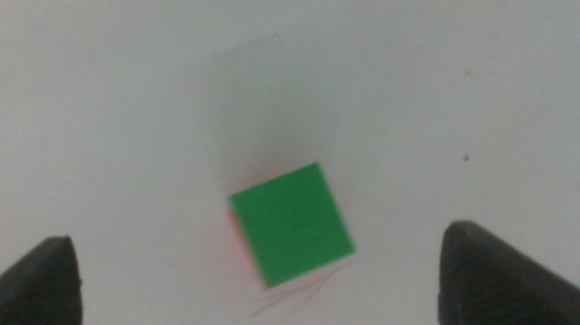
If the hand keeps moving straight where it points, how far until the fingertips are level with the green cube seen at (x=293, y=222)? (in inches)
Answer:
Approx. 5.8 in.
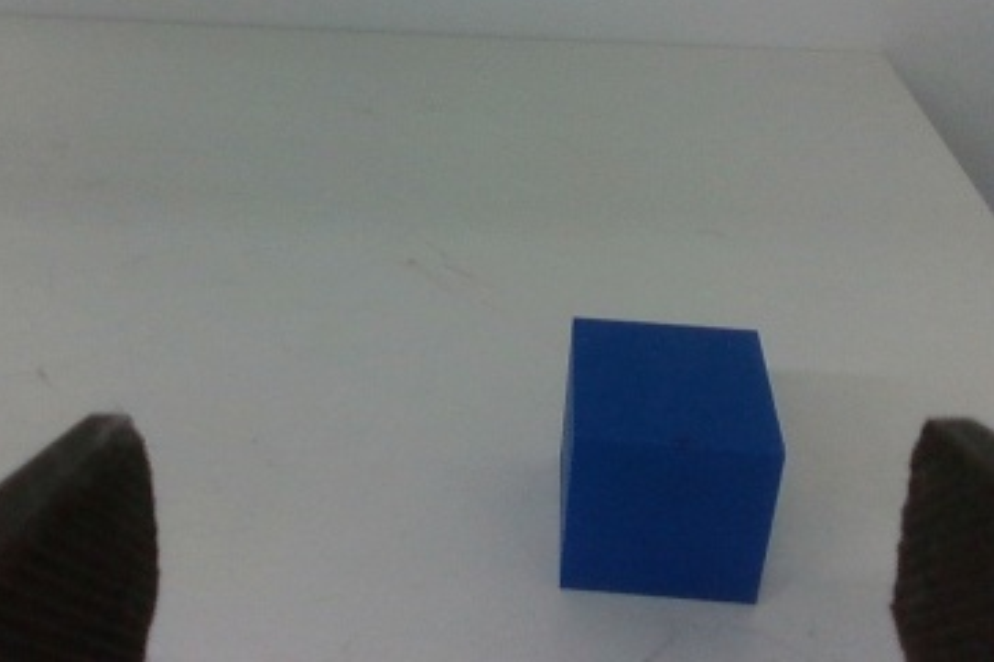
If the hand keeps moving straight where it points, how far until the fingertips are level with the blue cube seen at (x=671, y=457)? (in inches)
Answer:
Approx. 5.8 in.
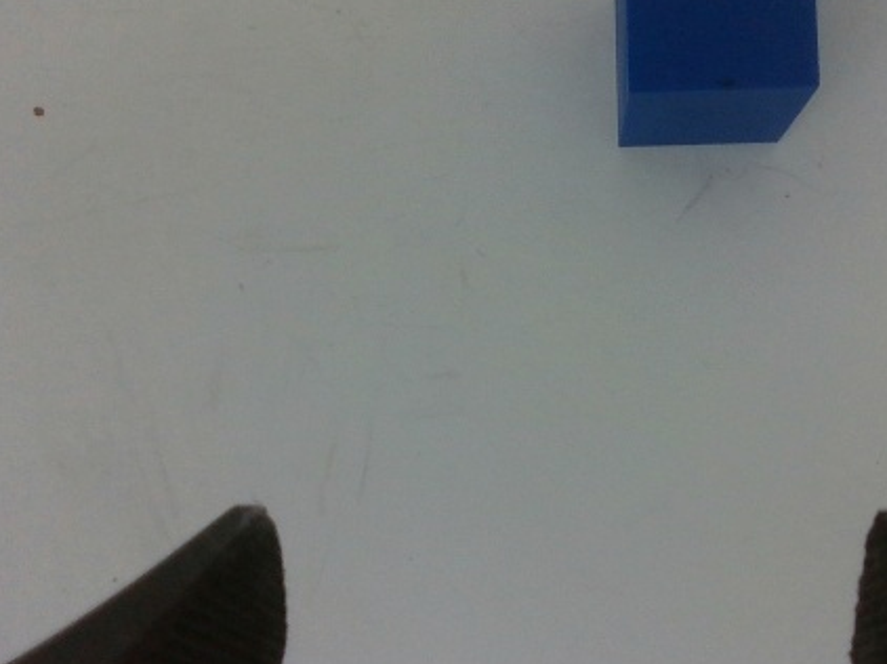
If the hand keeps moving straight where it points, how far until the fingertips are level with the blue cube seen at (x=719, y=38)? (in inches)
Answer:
Approx. 6.3 in.
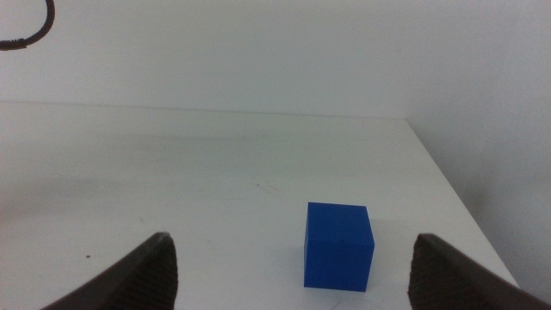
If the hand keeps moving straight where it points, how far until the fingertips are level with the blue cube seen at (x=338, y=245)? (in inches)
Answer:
Approx. 5.8 in.
